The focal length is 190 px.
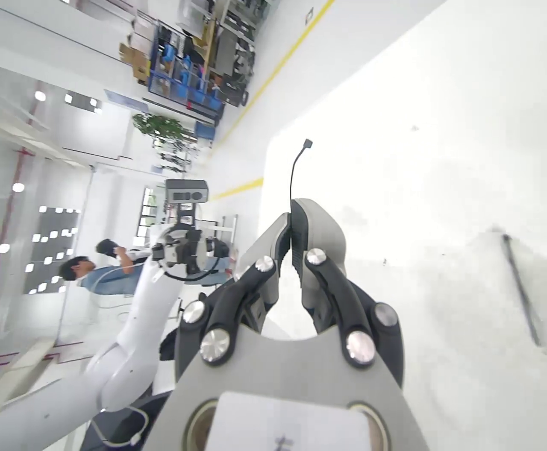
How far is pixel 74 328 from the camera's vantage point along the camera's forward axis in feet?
13.745

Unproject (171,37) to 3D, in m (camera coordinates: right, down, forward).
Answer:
(-2.339, -3.432, 3.760)

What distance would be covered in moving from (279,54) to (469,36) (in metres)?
2.963

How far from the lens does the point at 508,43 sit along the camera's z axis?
0.213m

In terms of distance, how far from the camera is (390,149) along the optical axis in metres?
0.313

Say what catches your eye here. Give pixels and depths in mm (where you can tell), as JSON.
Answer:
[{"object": "thin black zip tie", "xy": [307, 144]}, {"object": "white table", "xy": [427, 127], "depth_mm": 271}]

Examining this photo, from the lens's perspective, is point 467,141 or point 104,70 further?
point 104,70

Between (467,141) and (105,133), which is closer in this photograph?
(467,141)

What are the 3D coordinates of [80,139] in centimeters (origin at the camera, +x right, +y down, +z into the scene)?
(-581.4, -198.2, 529.1)

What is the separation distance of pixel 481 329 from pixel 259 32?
179.87 inches

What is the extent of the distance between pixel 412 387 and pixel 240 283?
30.0 centimetres

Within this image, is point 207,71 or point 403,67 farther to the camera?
point 207,71

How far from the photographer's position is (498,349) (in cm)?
18.3

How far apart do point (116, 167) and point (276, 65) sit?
5843 millimetres

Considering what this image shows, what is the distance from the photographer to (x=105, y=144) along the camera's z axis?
5.533 m

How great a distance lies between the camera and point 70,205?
202.78 inches

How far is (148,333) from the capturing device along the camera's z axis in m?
0.437

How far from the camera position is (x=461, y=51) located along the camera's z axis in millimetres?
253
